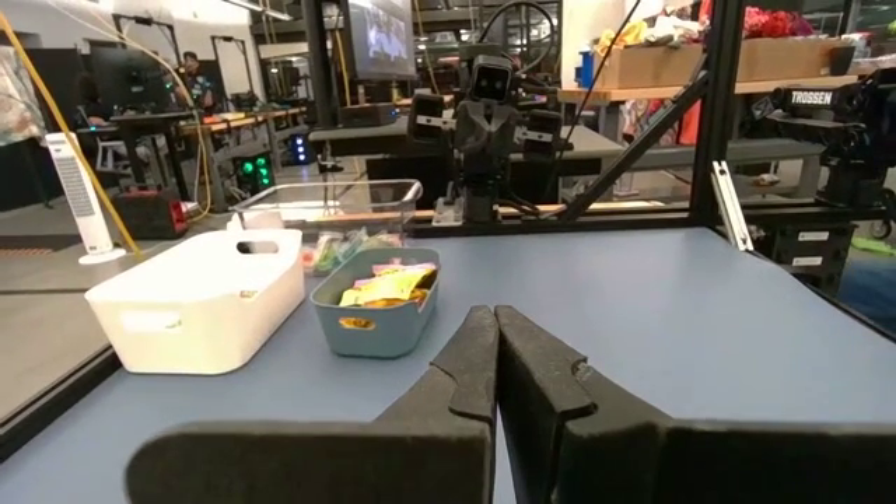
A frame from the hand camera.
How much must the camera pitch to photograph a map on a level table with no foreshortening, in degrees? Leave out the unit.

69

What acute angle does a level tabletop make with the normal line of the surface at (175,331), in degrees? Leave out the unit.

3

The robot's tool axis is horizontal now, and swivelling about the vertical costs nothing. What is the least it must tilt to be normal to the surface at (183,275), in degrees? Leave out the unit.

12

